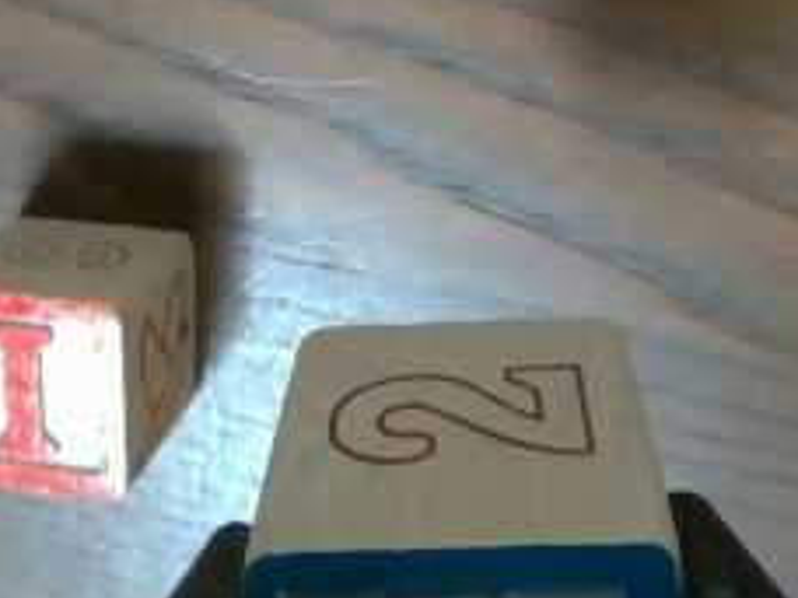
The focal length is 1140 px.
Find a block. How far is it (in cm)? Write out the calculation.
Location: (460, 554)
Edges: (246, 571), (677, 575)
Size in pixels = √((677 - 246)² + (575 - 571)²) = 431 px
Real size ≈ 2.9 cm
Distance from the camera = focal length × real size / size in pixels = 1140 × 2.9 / 431 = 7.7 cm
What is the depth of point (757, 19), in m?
0.16
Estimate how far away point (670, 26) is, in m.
0.16
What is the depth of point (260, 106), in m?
0.17
